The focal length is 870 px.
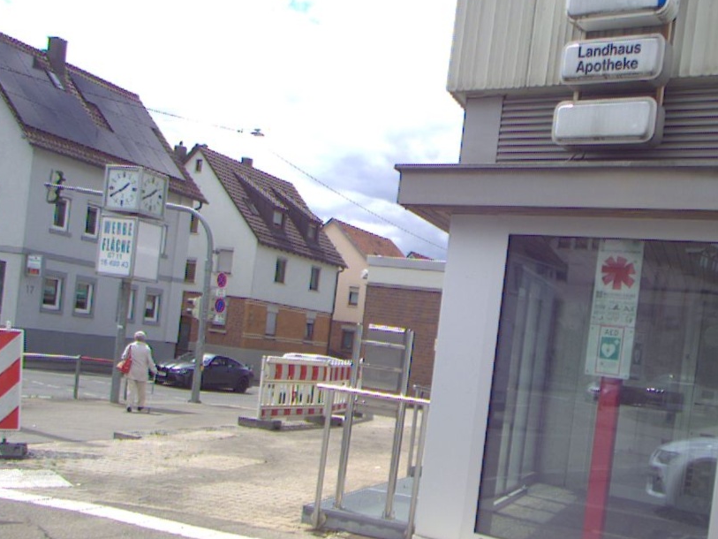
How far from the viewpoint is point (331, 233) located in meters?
64.7

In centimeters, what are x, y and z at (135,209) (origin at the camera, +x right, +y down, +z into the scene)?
(-493, -123, 2071)

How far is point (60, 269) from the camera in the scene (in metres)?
37.6

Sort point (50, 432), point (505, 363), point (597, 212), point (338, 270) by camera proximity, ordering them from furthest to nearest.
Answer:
point (338, 270), point (50, 432), point (505, 363), point (597, 212)

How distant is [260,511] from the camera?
737cm

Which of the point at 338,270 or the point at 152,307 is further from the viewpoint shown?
the point at 338,270

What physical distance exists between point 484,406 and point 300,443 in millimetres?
7581

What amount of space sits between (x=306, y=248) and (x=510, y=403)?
157 ft

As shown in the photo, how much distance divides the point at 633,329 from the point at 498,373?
953 millimetres

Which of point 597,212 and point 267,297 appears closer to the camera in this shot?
point 597,212

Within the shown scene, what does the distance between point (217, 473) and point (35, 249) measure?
1164 inches

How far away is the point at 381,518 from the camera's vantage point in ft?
21.4

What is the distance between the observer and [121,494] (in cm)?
775

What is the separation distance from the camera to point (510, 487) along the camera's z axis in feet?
36.2

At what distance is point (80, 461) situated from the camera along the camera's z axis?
9633mm

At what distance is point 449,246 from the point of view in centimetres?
596

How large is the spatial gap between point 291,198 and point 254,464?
1895 inches

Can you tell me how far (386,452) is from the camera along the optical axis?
12471mm

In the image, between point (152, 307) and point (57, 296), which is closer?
point (57, 296)

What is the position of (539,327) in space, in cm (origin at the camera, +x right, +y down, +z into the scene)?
(200, 61, 951)

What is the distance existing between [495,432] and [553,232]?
1.30 meters

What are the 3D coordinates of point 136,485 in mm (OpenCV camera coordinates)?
(-2049, 1938, 8239)

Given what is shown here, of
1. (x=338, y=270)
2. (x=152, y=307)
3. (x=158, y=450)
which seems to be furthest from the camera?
(x=338, y=270)
